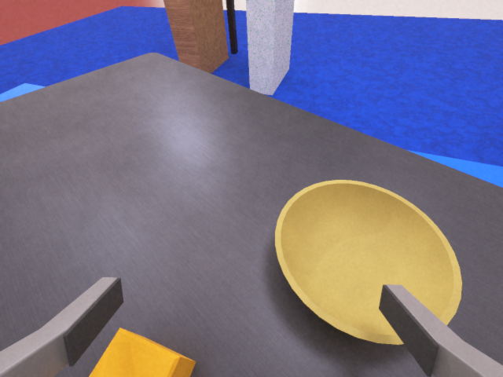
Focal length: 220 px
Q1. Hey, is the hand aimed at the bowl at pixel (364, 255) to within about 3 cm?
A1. nope

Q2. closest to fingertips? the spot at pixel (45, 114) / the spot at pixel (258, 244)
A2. the spot at pixel (258, 244)

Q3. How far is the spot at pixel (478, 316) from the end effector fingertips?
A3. 11.5 cm

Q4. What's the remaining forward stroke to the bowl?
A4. 4.1 cm

